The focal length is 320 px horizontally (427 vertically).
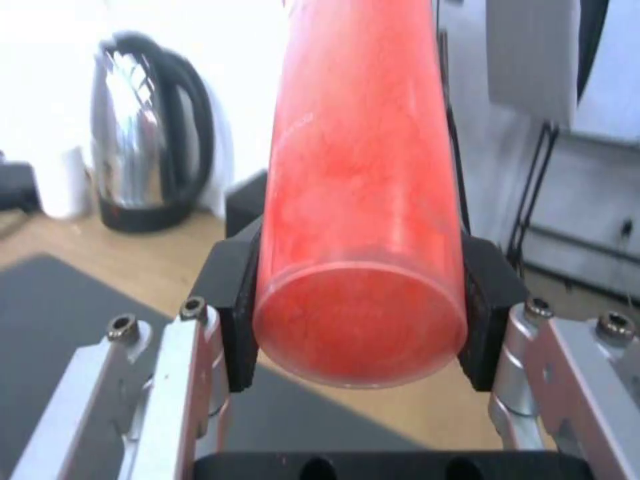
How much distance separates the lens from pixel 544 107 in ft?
3.920

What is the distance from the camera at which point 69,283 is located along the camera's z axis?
1.477ft

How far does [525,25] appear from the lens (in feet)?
3.862

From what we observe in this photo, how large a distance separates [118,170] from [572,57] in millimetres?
1304

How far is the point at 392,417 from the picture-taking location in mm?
357

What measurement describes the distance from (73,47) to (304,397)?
732 millimetres

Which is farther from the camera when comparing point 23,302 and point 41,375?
point 23,302

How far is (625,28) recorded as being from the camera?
168.6 cm

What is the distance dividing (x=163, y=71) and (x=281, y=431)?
44.8 cm

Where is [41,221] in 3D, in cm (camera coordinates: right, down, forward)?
(-50.8, -2.8, 56.3)

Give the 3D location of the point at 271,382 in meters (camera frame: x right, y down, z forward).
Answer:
(-0.061, 0.122, 0.369)

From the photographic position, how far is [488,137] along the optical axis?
231.6 centimetres

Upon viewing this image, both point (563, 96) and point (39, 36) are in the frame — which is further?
point (563, 96)

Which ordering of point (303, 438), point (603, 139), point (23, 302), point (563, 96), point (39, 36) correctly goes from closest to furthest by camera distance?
1. point (303, 438)
2. point (23, 302)
3. point (39, 36)
4. point (563, 96)
5. point (603, 139)

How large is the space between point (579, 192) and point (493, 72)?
1.289 m

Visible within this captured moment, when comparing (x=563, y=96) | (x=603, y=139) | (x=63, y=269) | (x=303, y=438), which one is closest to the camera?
(x=303, y=438)

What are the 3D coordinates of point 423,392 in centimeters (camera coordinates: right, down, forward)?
(12.0, 13.7, 38.9)

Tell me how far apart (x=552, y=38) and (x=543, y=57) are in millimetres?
63

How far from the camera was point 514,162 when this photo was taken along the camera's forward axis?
228.2cm

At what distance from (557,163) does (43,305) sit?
8.794ft

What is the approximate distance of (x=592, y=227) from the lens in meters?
2.212

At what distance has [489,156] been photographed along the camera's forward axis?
235.1 cm

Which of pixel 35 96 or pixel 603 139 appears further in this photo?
pixel 603 139
